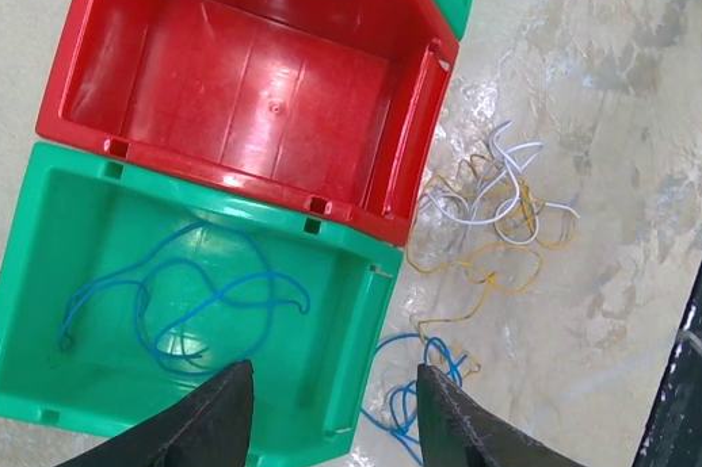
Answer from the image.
fingertip plane to the red plastic bin at (259, 90):
21.2 centimeters.
the red plastic bin at (259, 90) offset left or right:
Left by 5.1 centimeters.
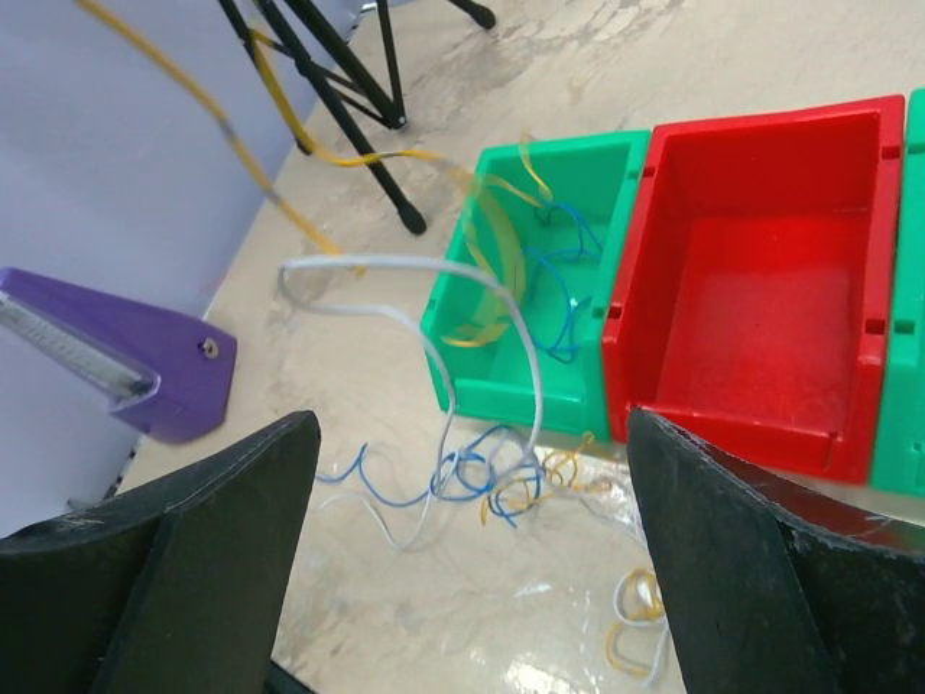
fingertip plane to the green bin at (578, 146):
24.7 centimeters.
the green bin at (578, 146) offset left or right:
Right by 6.7 centimeters.
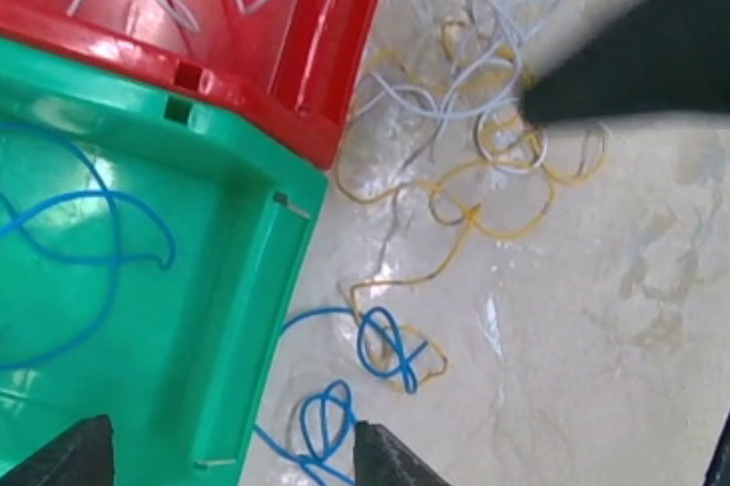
fingertip plane to the red bin at (326, 36):
15.9 centimeters.
the red bin at (326, 36) offset left or right:
Right by 2.7 centimeters.
